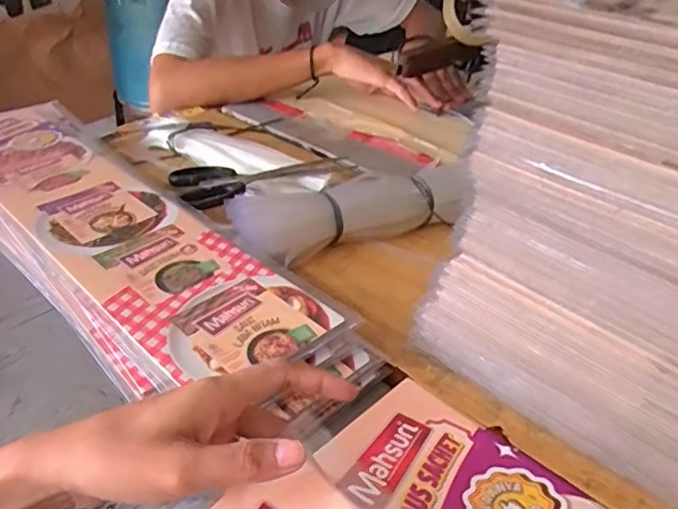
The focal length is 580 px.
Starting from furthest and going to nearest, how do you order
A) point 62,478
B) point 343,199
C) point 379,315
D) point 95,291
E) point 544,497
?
1. point 343,199
2. point 379,315
3. point 95,291
4. point 544,497
5. point 62,478

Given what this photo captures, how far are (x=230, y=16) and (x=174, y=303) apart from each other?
0.666m

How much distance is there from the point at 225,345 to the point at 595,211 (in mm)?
231

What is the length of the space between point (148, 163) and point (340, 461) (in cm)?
45.9

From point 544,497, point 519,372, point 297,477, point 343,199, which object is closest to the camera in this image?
point 297,477

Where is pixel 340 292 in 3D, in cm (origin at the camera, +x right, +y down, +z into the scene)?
(0.0, 3.3, 49.9)

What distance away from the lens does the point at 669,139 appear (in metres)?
0.283

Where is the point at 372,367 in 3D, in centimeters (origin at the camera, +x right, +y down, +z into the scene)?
(2.2, 8.0, 41.3)

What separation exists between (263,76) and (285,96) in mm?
44

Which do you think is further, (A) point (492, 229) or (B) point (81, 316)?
(B) point (81, 316)

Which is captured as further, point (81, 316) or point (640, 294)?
point (81, 316)

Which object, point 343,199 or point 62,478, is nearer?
point 62,478

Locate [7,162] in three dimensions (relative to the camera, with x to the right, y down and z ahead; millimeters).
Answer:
(-359, -100, 601)

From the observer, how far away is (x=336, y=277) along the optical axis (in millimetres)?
513

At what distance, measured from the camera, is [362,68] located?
82.3 centimetres

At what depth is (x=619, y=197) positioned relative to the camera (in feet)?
0.991

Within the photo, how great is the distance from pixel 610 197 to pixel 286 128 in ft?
1.771

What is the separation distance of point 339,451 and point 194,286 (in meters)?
0.167

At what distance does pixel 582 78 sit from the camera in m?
0.297

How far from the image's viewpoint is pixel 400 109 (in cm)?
88.5

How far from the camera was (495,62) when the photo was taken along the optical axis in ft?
1.085

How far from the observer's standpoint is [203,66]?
0.810 metres

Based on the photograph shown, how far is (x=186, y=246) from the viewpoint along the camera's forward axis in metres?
0.480
